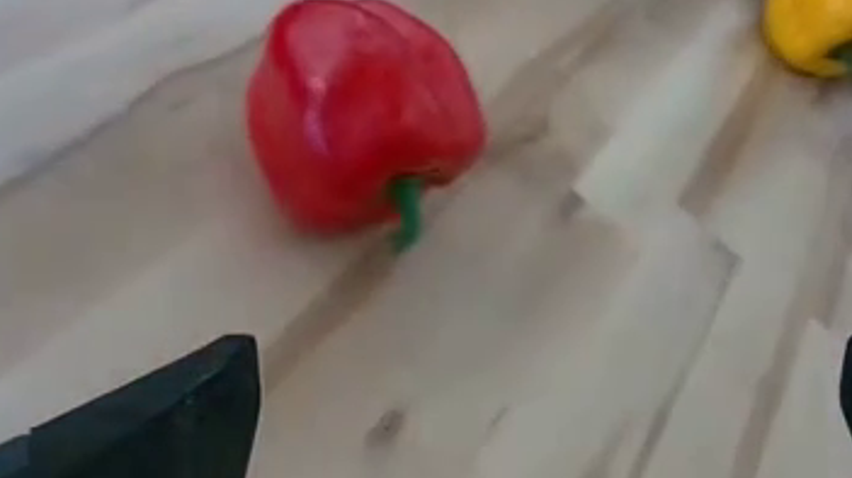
- Is the width of the red pepper @ (367, 129) too great for fingers that open to 200 mm? Return a boolean.
= false
- The direction from the red pepper @ (367, 129) to the yellow pepper @ (836, 15) in the image: down or up?
= up
- Which direction, right or left, would a robot push the yellow pepper @ (836, 15) to get it to the red pepper @ (367, 129)?
= left
